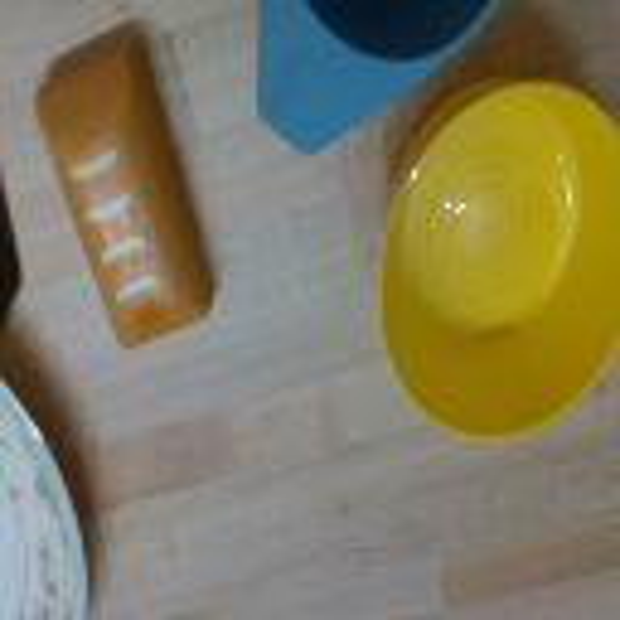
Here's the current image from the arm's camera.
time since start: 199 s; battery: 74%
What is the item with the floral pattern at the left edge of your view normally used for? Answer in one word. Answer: Eating
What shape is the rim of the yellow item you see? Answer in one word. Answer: Round
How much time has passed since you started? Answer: 199 seconds
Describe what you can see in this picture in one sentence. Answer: A yellow bowl, a brown bread-like object with four pale stripes, part of a blue object and the edge of a floral-patterned plate are on a light wooden surface.
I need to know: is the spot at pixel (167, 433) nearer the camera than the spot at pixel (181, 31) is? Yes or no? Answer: no
